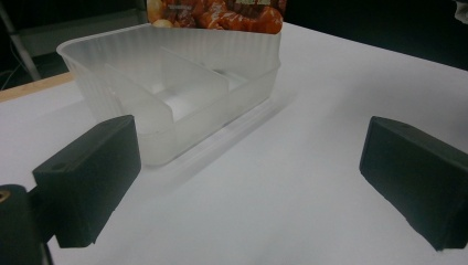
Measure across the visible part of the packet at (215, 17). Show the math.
Real size: about 16.4 cm
Edges: (148, 17), (283, 17)
Apparent size = 283 - 148 = 135 px
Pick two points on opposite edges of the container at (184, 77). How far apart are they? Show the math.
Real size: about 22.6 cm
Edges: (83, 94), (269, 94)
Apparent size = 269 - 83 = 186 px
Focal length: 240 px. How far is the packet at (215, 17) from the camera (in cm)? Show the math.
Depth = focal length * real size / apparent size = 240 * 16.4 / 135 = 29.2 cm
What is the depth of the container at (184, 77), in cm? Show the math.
Depth = focal length * real size / apparent size = 240 * 22.6 / 186 = 29.2 cm
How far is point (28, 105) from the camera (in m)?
0.306
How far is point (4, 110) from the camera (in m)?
0.297
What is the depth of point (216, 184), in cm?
22.9
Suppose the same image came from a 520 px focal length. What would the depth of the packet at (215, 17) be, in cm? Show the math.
Depth = focal length * real size / apparent size = 520 * 16.4 / 135 = 63.2 cm
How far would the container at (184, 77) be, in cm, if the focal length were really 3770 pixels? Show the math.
Depth = focal length * real size / apparent size = 3770 * 22.6 / 186 = 458.1 cm
